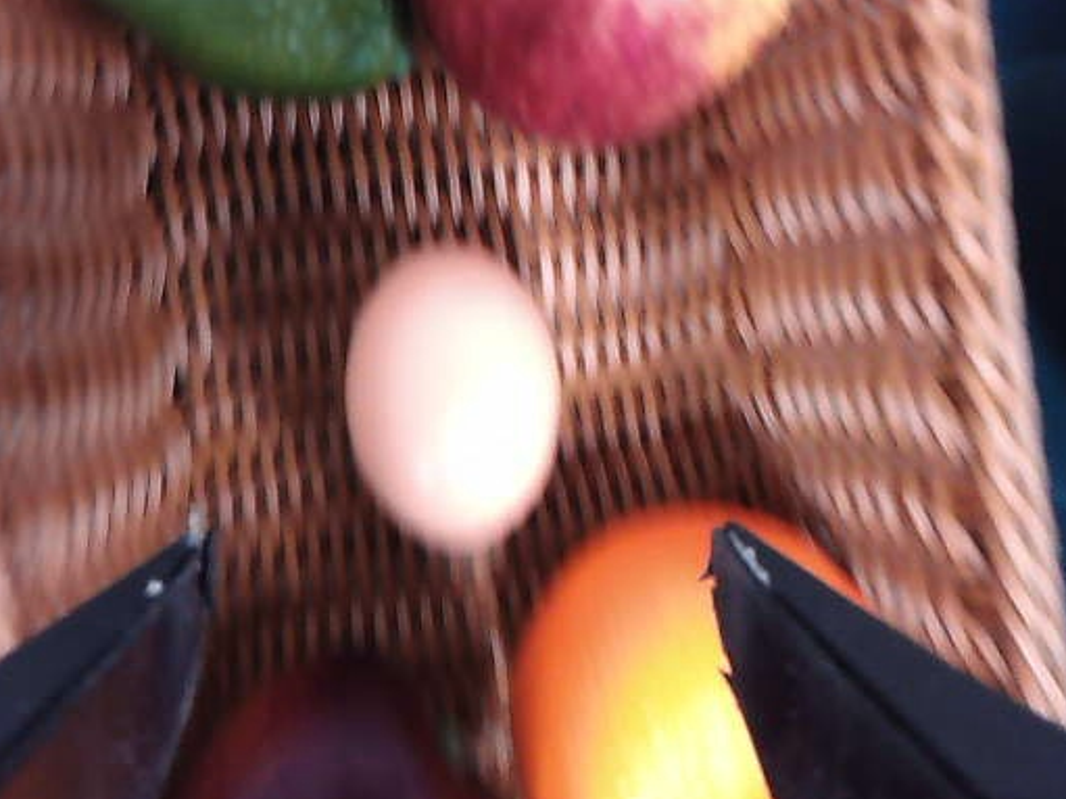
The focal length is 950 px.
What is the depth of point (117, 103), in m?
0.205
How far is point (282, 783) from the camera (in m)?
0.162
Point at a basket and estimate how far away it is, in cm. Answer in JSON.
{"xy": [134, 255], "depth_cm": 20.4}
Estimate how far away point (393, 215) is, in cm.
21.8
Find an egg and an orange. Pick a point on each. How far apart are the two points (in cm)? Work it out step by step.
Egg: pixel (453, 391), depth ≈ 18.0 cm
Orange: pixel (635, 741), depth ≈ 16.7 cm
Offset across the image ≈ 6.8 cm
Depth offset = 18.0 − 16.7 = 1.3 cm
Straight-line distance = √(offset across the image² + depth offset²) = √(6.8² + 1.3²) = 6.9 cm
